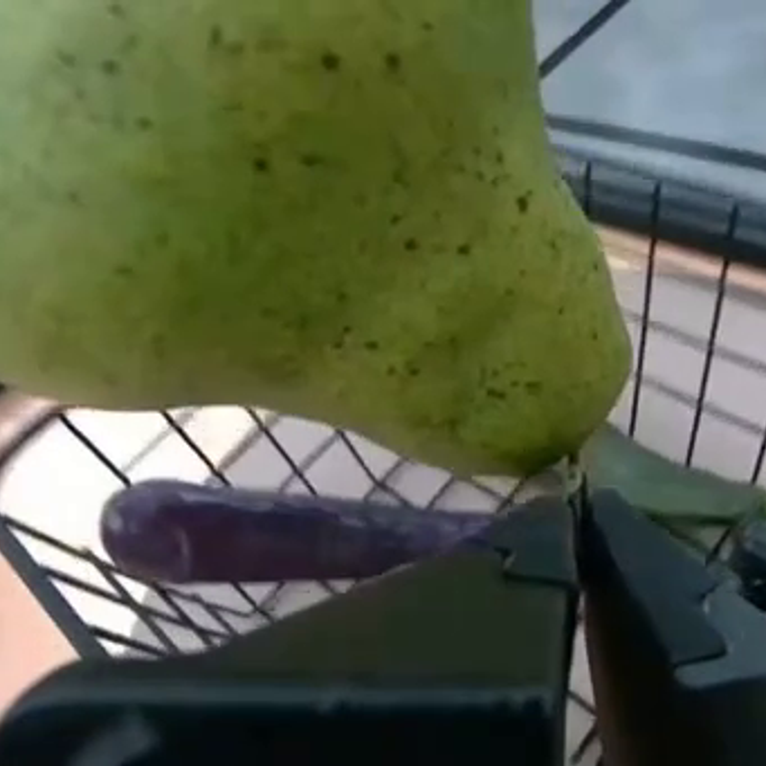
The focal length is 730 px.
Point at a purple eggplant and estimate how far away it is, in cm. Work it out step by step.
Pixel: (187, 531)
Edges: (291, 579), (299, 494)
Span in the image = sqrt((299 - 291)^2 + (579 - 494)^2) = 85 px
Actual span ≈ 3.0 cm
Distance = focal length * actual span / span in the image = 730 * 3.0 / 85 = 25.8 cm
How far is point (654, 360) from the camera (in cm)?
34.9
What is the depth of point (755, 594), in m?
0.22
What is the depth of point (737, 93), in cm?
188.2
